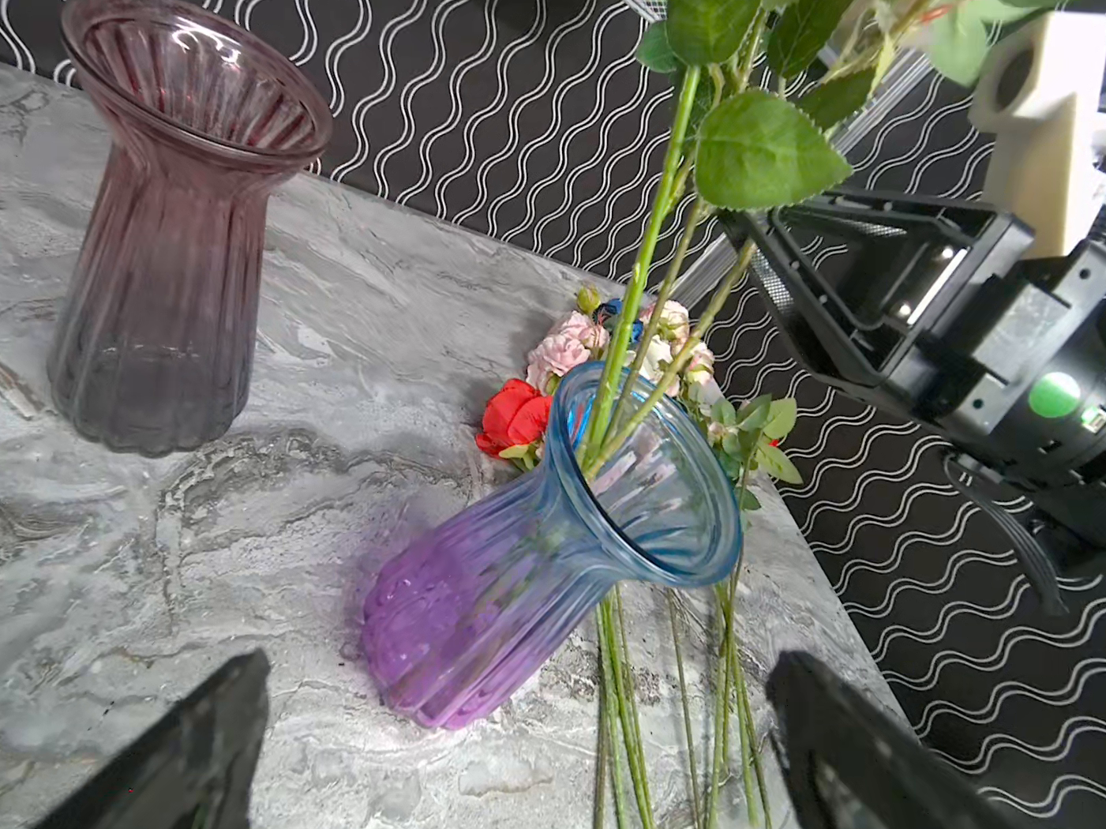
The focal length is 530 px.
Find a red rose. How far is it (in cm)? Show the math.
Pixel: (518, 409)
Opposite edges: (506, 448), (527, 383)
Size in pixels = √((527 − 506)² + (448 − 383)²) = 68 px
Real size ≈ 5.8 cm
Distance from the camera = focal length × real size / size in pixels = 530 × 5.8 / 68 = 45.2 cm
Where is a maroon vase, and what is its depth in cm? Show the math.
Pixel: (218, 116)
Opposite edges: (181, 449), (198, 8)
Size in pixels = √((198 − 181)² + (449 − 8)²) = 441 px
Real size ≈ 21.8 cm
Distance from the camera = focal length × real size / size in pixels = 530 × 21.8 / 441 = 26.2 cm
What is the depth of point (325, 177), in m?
0.619
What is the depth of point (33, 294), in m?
0.341
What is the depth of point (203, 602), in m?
0.295
